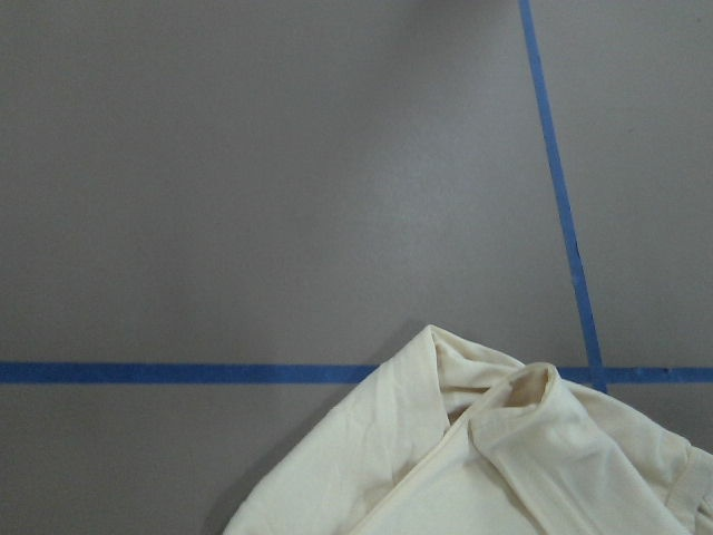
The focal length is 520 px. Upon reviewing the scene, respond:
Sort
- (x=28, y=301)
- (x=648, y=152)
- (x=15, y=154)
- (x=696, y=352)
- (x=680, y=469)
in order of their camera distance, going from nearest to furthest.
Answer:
(x=28, y=301) < (x=15, y=154) < (x=680, y=469) < (x=696, y=352) < (x=648, y=152)

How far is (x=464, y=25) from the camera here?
15.07 inches

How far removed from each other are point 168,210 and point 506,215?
20.4 centimetres

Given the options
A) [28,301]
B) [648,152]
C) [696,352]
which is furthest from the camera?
[648,152]

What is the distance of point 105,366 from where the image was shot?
0.802 feet

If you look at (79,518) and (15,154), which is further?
(15,154)

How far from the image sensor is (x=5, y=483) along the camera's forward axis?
219 millimetres

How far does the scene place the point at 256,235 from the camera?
286 mm

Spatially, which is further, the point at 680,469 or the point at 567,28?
the point at 567,28

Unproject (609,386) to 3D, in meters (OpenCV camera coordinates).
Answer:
(0.152, 0.070, 0.311)

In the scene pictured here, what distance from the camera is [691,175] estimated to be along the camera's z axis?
0.392 m

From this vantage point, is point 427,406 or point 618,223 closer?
point 427,406

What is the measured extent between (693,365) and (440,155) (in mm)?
210

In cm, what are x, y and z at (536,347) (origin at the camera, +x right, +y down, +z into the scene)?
(10.6, 4.5, 30.7)

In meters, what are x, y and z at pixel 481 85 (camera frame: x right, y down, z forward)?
(0.088, -0.131, 0.367)

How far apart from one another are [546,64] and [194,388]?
0.339 m

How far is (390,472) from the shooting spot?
25.5 cm

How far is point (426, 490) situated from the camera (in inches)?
10.04

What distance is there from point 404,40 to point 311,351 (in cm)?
23.0

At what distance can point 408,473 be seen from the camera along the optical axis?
10.10 inches

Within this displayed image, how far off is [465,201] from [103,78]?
225mm

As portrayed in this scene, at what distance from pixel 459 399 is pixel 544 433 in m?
0.045

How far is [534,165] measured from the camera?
355 millimetres
